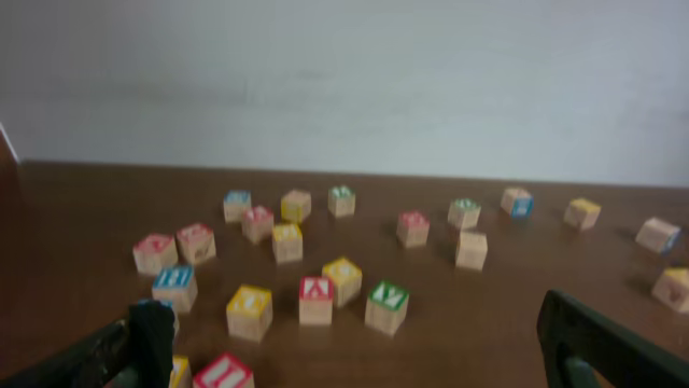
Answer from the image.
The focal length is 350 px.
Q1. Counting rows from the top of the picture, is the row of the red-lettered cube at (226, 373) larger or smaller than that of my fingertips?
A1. The row number is larger for the red-lettered cube at (226, 373).

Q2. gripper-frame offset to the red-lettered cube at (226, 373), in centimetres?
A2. Move the gripper 8.2 cm left, 14.6 cm down and 9.2 cm forward.

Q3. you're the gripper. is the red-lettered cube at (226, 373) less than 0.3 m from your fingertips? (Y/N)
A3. Y

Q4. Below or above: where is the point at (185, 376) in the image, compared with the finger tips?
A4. In the image, the point at (185, 376) is below the finger tips.

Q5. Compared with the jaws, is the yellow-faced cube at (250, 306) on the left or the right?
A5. My answer: left.

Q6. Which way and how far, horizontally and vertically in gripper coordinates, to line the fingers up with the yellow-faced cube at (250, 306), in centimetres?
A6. You'd move 8.1 cm left and 14.6 cm down.

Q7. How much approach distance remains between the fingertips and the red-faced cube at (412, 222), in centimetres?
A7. Around 30.7 cm to go.

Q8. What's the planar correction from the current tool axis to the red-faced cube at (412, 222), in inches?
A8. The sideways and vertical offset from the gripper's axis to the red-faced cube at (412, 222) is 3.3 in right and 6.0 in down.

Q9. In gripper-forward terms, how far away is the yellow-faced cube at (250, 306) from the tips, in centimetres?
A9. It's 15.5 cm.

